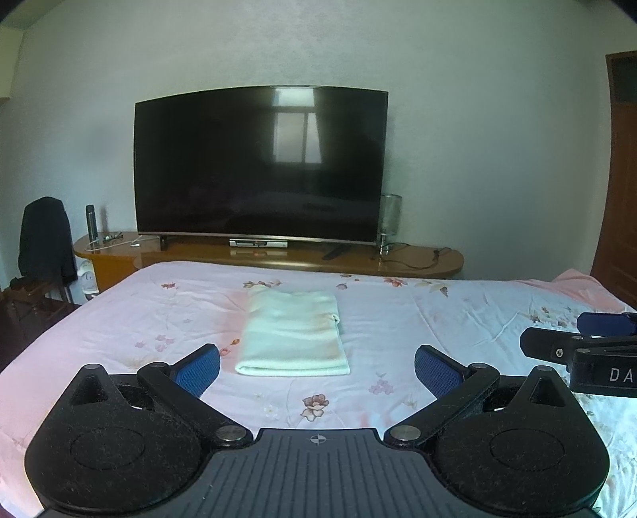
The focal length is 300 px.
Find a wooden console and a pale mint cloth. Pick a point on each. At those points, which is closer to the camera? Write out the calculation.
Wooden console: pixel (279, 257), depth ≈ 125.7 cm
Pale mint cloth: pixel (293, 333), depth ≈ 55.4 cm
Compare the depths: 55.4 < 125.7
Closer: pale mint cloth
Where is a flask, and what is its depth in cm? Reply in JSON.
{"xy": [90, 221], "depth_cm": 135.2}
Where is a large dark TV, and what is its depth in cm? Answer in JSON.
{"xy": [261, 163], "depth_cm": 118.8}
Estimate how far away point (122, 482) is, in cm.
3.8
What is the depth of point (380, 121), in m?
1.102
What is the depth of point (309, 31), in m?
1.159
